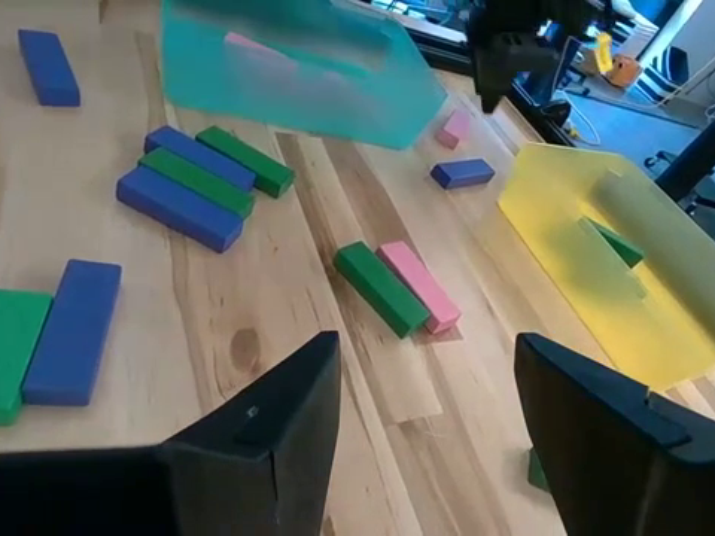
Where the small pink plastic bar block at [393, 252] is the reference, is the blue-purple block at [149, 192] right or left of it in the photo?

left

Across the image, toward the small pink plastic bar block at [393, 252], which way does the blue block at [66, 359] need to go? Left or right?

right

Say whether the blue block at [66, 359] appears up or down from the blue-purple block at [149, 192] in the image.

down

